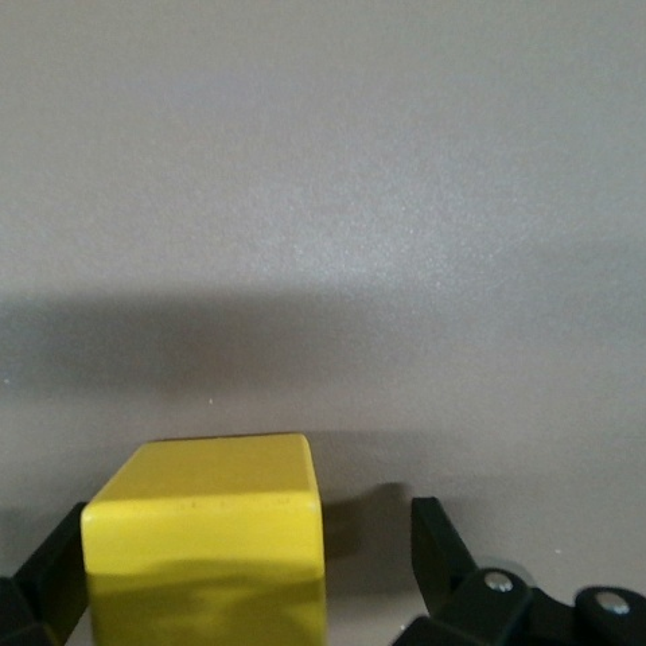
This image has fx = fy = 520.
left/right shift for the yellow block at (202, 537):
0.9 cm to the left.
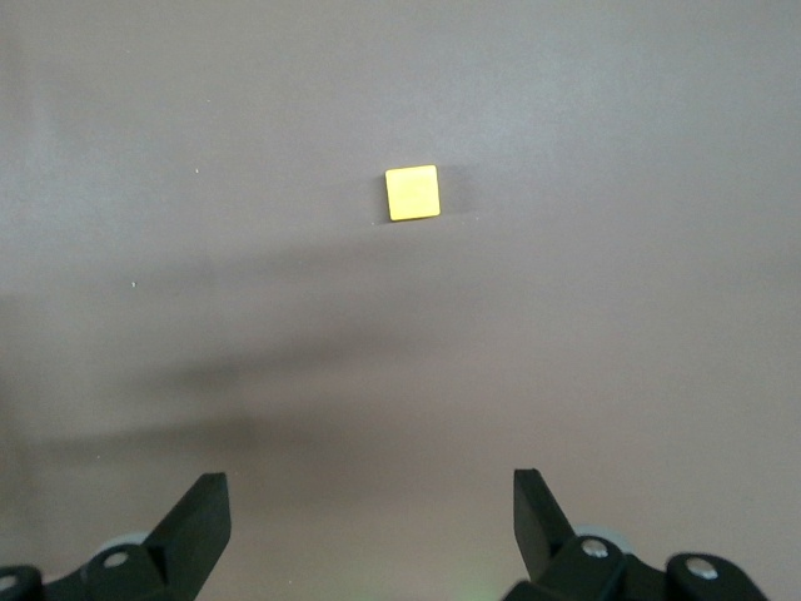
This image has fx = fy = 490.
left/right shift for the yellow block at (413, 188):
2.4 cm to the right.
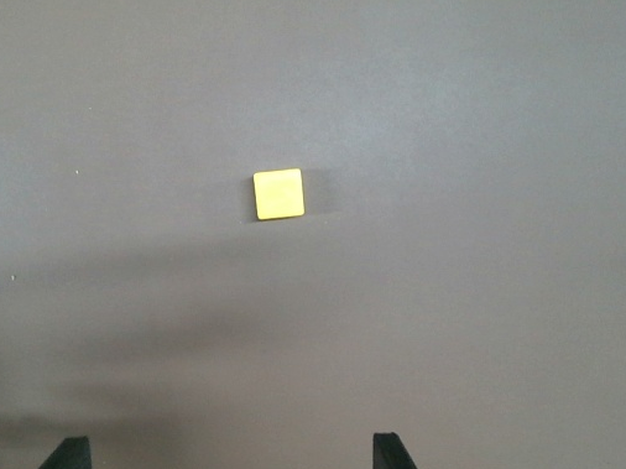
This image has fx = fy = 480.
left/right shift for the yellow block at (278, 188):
3.0 cm to the right.
